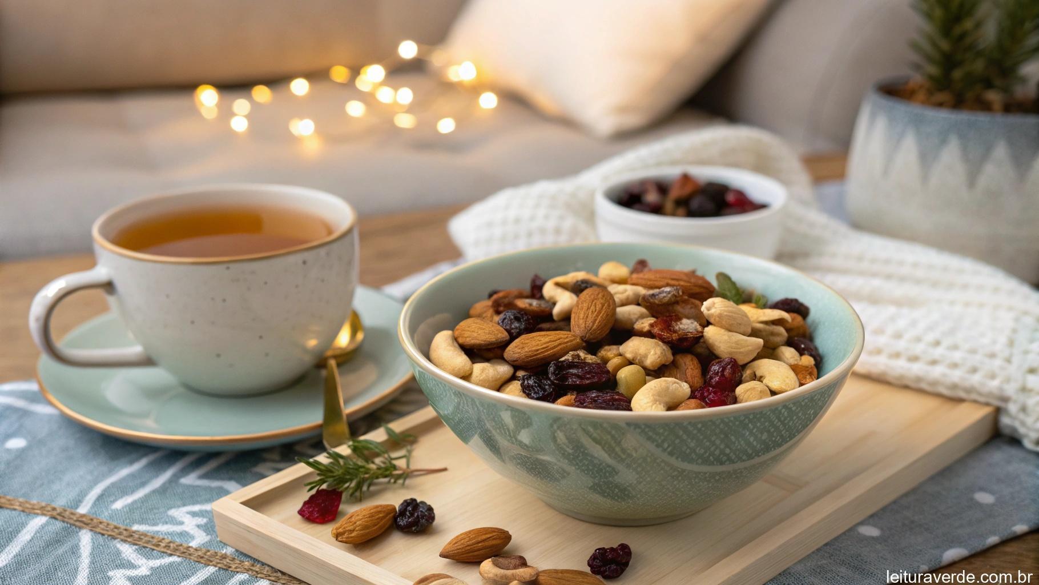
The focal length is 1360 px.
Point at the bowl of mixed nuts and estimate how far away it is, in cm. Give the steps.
Pixel: (629, 371)
Edge pixels: (415, 368), (845, 374)
Size in the image = sqrt((845 - 415)^2 + (374 - 368)^2) = 430 px
True size: about 14.8 cm
Depth = focal length * true size / size in the image = 1360 * 14.8 / 430 = 46.8 cm
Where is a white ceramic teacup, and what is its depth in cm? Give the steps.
Pixel: (216, 296)
Edge pixels: (29, 318), (357, 280)
Size in the image = sqrt((357 - 29)^2 + (318 - 280)^2) = 330 px
True size: about 12.9 cm
Depth = focal length * true size / size in the image = 1360 * 12.9 / 330 = 53.2 cm
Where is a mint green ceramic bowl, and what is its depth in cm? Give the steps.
Pixel: (617, 440)
Edge pixels: (418, 380), (826, 405)
Size in the image = sqrt((826 - 418)^2 + (405 - 380)^2) = 409 px
True size: about 13.4 cm
Depth = focal length * true size / size in the image = 1360 * 13.4 / 409 = 44.6 cm
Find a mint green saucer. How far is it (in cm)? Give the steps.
Pixel: (211, 415)
Edge pixels: (52, 402), (410, 374)
Size in the image = sqrt((410 - 52)^2 + (402 - 374)^2) = 359 px
True size: about 14.7 cm
Depth = focal length * true size / size in the image = 1360 * 14.7 / 359 = 55.7 cm
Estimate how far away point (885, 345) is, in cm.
57.3
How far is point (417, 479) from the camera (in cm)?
50.7
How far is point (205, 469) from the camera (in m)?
0.525
